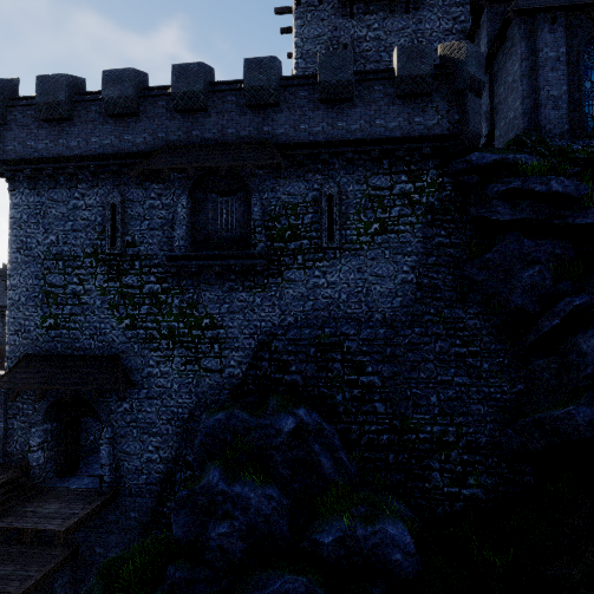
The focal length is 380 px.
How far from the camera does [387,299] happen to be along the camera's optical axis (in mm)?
14726

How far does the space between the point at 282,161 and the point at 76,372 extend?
12.1 m

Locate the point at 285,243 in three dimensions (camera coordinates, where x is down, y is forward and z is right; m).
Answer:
(-2.17, 15.52, -0.43)

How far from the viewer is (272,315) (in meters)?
15.5

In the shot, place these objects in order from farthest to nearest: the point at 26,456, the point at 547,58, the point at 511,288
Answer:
the point at 26,456, the point at 547,58, the point at 511,288

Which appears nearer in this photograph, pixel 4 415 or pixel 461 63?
pixel 461 63

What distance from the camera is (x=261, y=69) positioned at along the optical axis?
49.2 ft

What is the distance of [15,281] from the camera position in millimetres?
17524

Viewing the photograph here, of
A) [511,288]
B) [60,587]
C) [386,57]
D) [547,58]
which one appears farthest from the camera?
[386,57]

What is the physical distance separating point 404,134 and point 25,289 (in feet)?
57.1

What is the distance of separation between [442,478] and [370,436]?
286cm

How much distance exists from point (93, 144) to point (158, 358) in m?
9.52

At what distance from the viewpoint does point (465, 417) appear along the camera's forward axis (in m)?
13.3

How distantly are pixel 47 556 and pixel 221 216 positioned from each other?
55.8 ft

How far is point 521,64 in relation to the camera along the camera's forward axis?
46.2ft

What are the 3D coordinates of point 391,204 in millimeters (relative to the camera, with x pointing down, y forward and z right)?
(-3665, 14831, 3813)

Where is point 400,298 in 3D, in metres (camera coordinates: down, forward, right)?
(0.05, 14.64, 4.14)

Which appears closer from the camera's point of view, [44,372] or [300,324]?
[300,324]

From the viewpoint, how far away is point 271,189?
619 inches

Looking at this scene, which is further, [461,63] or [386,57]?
[386,57]

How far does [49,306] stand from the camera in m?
17.2

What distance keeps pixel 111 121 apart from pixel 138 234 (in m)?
4.93

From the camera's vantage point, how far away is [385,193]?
14892 mm
